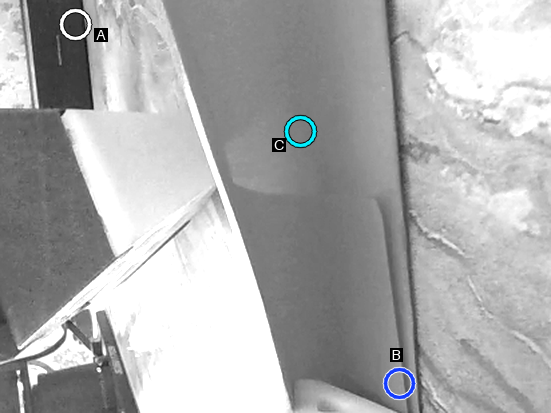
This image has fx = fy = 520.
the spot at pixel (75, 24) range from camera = 412 millimeters
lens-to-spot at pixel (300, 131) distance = 76 millimeters
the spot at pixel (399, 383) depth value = 79 millimeters
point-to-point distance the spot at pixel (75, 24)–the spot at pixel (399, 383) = 413 millimeters
